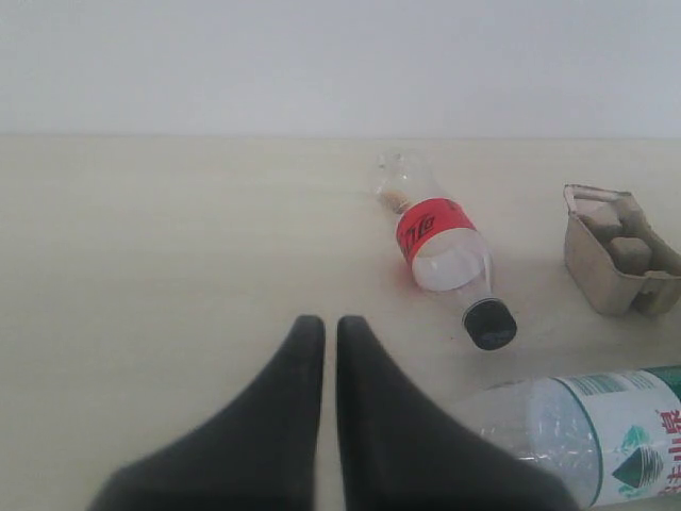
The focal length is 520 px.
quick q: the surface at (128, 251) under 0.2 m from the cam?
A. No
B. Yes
A.
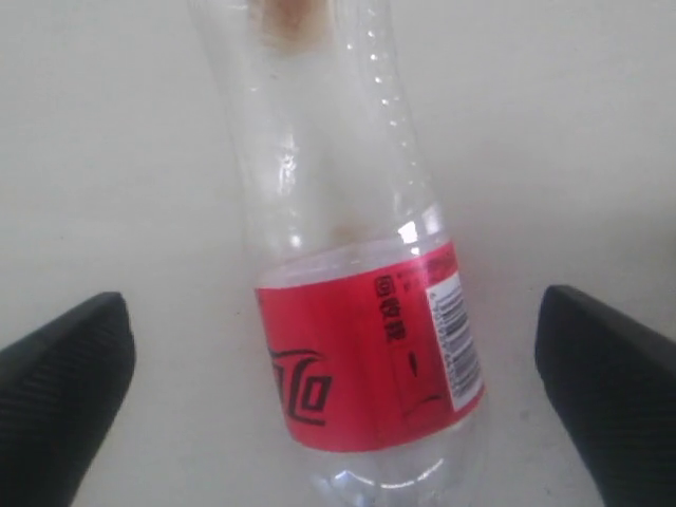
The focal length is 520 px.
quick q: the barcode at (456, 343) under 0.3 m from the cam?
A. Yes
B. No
A.
